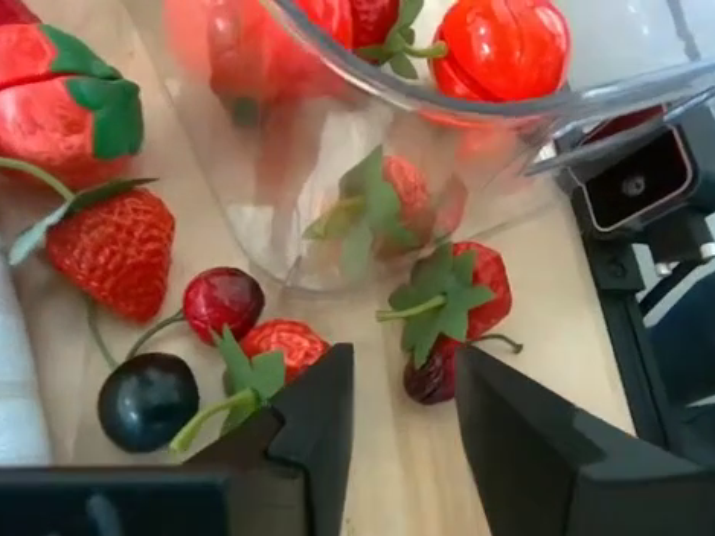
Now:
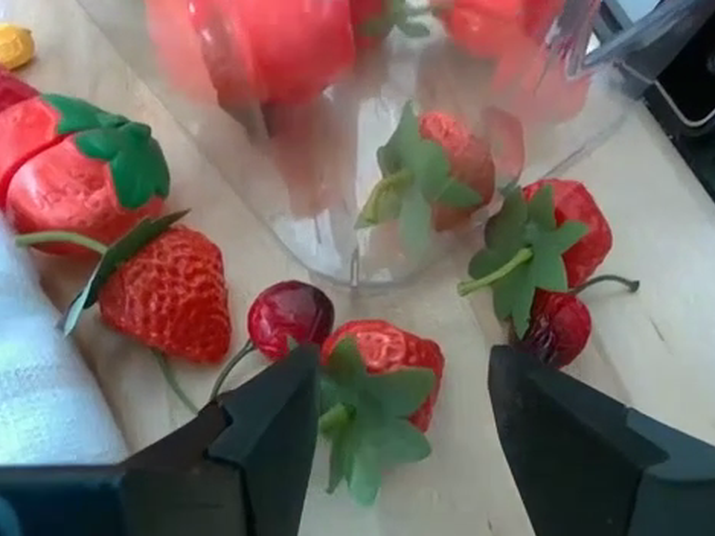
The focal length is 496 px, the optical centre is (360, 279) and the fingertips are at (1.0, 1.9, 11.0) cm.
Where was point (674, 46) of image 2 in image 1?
[605, 164]
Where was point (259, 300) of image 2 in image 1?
[200, 278]
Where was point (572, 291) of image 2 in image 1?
[468, 341]
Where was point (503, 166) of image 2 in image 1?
[443, 221]
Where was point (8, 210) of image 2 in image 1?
out of view
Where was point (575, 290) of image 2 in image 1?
[471, 341]
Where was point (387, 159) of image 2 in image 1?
[348, 185]
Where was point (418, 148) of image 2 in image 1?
[377, 185]
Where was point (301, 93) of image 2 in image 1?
[289, 99]
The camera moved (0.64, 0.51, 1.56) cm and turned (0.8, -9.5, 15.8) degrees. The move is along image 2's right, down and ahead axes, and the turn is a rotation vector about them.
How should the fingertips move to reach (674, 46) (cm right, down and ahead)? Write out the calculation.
In image 1: (605, 164)
Lens distortion: small
Without the rotation = (605, 164) rotated by (-0.8, 9.5, -15.8) degrees = (669, 80)
Shift in y = 80 - 46 = 34 px
Pixels from centre = 80 - 279 = -199 px
Depth = (focal length × move down - pixels from centre × move ahead) / shift = (496 × 0.51 - (-199) × 1.56) / 34 = (252.96 - (-310.44)) / 34 = 563.4 / 34 = 16.6 cm
Right of the camera ≈ 10.7 cm
Down from the camera ≈ -7.9 cm
Offset = (right, down, depth) - fingertips = (10.7, -7.9, 16.6) - (1.0, 1.9, 11.0) = (9.7, -9.8, 5.6) cm
Would the fingertips close on that exact spot? no
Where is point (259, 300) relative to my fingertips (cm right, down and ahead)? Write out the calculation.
In image 1: (200, 278)
Lens distortion: small
Without the rotation = (200, 278) rotated by (-0.8, 9.5, -15.8) degrees = (292, 316)
Shift in x = 292 - 259 = 33 px
Pixels from centre = 292 - 360 = -68 px
Depth = (focal length × move right - pixels from centre × move ahead) / shift = (496 × 0.64 - (-68) × 1.56) / 33 = (317.44 - (-106.08)) / 33 = 423.52 / 33 = 12.8 cm
Right of the camera = (x - centre x) × depth / focal length = (259 - 360) × 12.8 / 496 = -2.6 cm
Down from the camera = (y - centre y) × depth / focal length = (300 - 279) × 12.8 / 496 = 0.5 cm
Offset = (right, down, depth) - fingertips = (-2.6, 0.5, 12.8) - (1.0, 1.9, 11.0) = (-3.6, -1.4, 1.8) cm
Would the fingertips close on that exact spot? no
